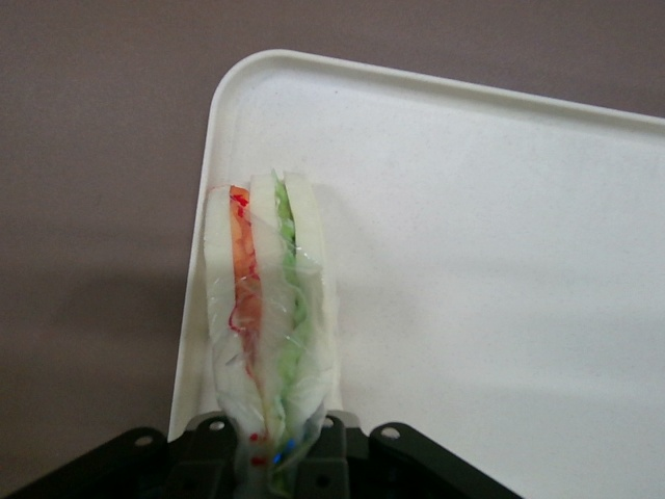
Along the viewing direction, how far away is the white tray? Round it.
~0.22 meters

